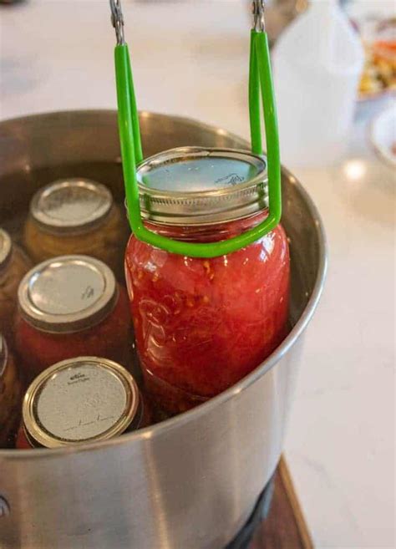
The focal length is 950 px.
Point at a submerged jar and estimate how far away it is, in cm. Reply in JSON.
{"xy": [205, 292], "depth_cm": 55.1}
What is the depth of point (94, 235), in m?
0.729
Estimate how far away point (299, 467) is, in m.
0.685
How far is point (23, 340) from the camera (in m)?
0.642
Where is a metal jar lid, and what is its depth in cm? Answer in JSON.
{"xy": [202, 185], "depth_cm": 53.0}
